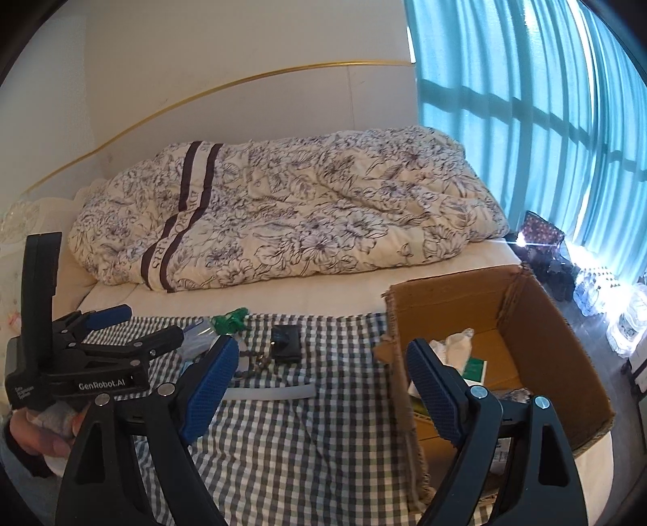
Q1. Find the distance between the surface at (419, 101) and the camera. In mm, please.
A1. Around 998 mm.

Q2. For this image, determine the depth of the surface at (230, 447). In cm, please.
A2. Its depth is about 28.4 cm.

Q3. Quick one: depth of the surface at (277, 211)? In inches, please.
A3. Approximately 28.2 in.

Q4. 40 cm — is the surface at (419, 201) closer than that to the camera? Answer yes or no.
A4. No.

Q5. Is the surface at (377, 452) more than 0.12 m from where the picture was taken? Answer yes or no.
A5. Yes.

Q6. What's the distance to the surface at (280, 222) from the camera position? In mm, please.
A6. The depth is 644 mm.

